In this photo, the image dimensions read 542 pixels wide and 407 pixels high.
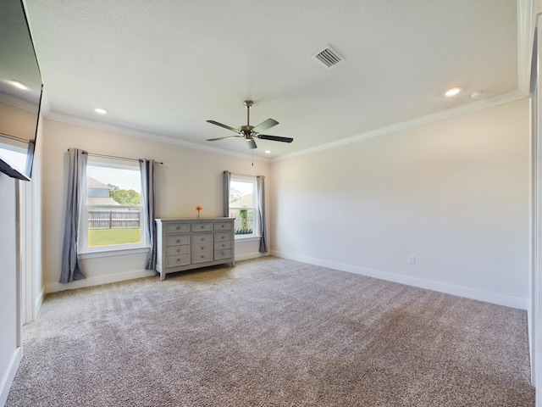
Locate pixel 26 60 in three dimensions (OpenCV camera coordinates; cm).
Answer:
(-147, -86, 137)

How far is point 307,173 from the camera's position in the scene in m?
5.44

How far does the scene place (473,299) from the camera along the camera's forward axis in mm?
3121

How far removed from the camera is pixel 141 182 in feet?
13.9

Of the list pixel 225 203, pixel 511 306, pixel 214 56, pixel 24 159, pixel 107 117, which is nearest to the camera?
pixel 24 159

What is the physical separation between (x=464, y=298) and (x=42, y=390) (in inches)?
178

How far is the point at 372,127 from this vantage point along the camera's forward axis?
408 cm

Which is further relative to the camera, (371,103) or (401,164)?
(401,164)

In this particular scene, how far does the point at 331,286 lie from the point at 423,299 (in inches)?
48.9

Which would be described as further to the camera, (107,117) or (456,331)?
(107,117)

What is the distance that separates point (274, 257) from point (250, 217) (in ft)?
4.05

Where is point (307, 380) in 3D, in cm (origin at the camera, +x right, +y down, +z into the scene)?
(27, 127, 164)

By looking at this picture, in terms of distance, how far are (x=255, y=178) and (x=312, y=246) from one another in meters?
2.29

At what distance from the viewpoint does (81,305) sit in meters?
2.92

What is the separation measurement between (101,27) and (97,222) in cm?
306

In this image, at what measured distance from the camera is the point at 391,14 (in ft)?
5.69

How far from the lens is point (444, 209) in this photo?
135 inches

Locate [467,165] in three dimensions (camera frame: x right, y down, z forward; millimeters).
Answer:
(2792, -537, 3246)

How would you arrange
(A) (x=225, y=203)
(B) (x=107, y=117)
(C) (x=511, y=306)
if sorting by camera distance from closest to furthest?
(C) (x=511, y=306)
(B) (x=107, y=117)
(A) (x=225, y=203)

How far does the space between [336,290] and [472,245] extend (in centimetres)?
199

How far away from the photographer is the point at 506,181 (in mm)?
2967

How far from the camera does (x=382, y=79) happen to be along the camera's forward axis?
2.58m

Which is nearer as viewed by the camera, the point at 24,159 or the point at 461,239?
the point at 24,159
